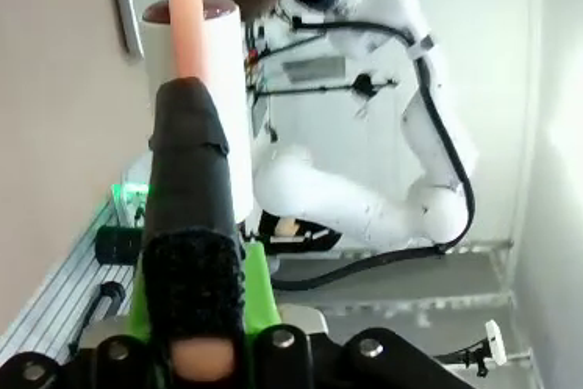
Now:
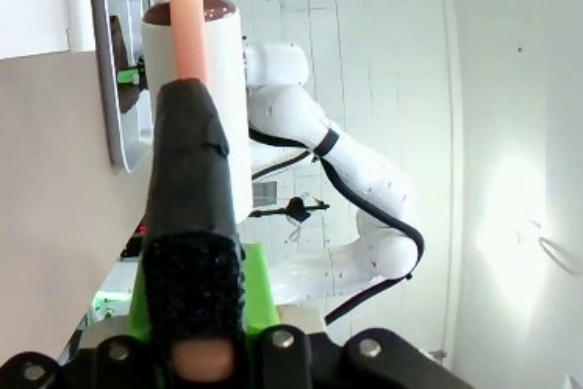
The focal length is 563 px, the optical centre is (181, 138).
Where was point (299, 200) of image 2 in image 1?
[366, 77]
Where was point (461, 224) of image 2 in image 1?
[536, 108]
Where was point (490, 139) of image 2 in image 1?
[569, 23]
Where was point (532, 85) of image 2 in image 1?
out of view
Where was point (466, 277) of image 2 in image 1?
[538, 165]
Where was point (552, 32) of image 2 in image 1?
out of view
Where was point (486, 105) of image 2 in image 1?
out of view
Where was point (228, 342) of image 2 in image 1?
on the gripper
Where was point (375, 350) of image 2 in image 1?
on the gripper
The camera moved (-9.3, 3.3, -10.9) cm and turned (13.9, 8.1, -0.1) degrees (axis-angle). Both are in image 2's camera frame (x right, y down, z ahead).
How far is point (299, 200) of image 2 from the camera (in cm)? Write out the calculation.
In image 1: (366, 77)
Lens distortion: too large to triangulate
Depth ~ 305.2 cm
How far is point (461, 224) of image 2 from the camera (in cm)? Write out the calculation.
In image 1: (536, 108)
Lens distortion: too large to triangulate
Depth ~ 387.0 cm
